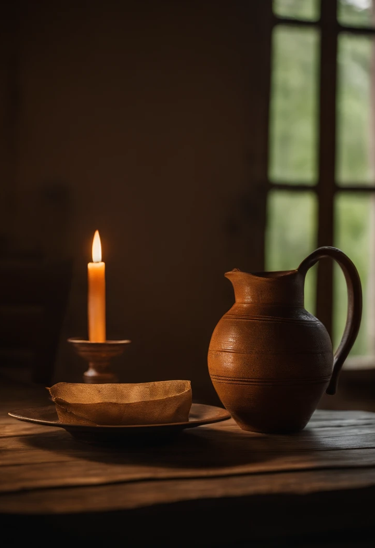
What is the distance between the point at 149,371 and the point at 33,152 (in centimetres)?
89

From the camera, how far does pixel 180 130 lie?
2.33 m

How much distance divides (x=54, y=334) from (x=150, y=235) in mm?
715

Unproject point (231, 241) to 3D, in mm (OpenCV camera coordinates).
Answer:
(165, -123, 2372)

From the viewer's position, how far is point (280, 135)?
2568mm

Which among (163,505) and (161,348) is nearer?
(163,505)

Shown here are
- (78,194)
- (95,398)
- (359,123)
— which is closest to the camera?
(95,398)

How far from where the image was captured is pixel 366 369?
255cm

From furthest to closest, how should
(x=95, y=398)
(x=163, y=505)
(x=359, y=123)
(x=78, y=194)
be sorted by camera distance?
1. (x=359, y=123)
2. (x=78, y=194)
3. (x=95, y=398)
4. (x=163, y=505)

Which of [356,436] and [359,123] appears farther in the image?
[359,123]

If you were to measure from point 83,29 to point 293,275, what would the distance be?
171cm

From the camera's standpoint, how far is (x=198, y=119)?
235cm

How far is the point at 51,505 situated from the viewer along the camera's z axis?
52 centimetres

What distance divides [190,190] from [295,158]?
1.67ft

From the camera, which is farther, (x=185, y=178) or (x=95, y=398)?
(x=185, y=178)

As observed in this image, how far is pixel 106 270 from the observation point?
7.37 feet

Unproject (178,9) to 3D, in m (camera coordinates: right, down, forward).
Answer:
(-0.03, -0.98, 2.32)

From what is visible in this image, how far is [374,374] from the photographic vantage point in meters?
2.57

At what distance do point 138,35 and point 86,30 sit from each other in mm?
187

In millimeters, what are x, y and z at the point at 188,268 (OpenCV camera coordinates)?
(2, -20, 2326)

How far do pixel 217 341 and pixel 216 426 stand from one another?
0.15 m

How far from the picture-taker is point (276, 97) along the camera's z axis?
2558 mm

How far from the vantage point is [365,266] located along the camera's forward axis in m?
2.68
